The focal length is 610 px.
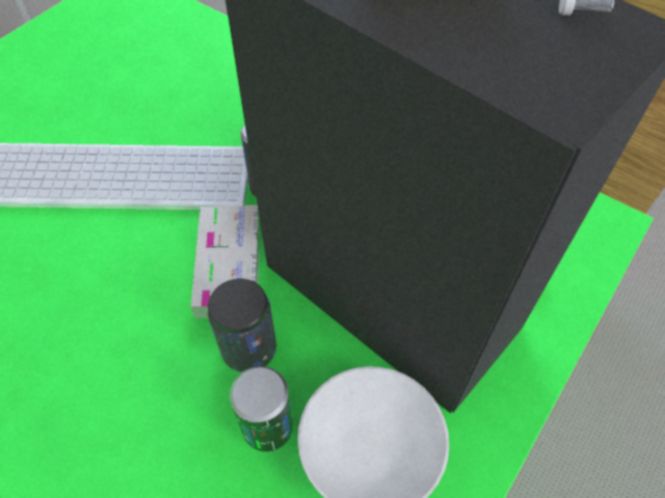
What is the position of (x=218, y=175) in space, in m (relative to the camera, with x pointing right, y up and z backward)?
(-0.188, 0.121, -1.012)

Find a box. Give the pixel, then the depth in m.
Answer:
[224, 250], 0.903 m

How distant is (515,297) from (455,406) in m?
0.251

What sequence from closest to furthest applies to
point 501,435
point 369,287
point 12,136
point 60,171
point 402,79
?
point 402,79
point 369,287
point 501,435
point 60,171
point 12,136

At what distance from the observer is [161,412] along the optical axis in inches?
31.50

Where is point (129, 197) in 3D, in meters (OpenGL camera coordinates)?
(-0.325, 0.082, -0.981)

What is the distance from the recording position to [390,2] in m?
0.482

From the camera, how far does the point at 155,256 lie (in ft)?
3.076

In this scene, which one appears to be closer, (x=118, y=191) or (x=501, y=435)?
(x=501, y=435)

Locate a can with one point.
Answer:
[262,408]

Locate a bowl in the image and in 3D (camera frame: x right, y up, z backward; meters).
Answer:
(373, 437), at (0.052, -0.240, -0.778)

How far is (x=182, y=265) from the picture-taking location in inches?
36.58

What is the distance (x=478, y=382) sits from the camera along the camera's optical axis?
2.697 ft

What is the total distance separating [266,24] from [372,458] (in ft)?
1.714

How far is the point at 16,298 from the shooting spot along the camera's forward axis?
2.939 ft

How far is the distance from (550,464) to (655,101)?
2.778 feet

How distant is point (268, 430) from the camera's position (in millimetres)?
701

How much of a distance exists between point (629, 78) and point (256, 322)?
0.472 metres

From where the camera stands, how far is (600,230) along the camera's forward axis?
0.968 metres

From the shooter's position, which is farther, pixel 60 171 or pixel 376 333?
pixel 60 171

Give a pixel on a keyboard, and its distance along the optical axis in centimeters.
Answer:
[122,176], 100.6 centimeters
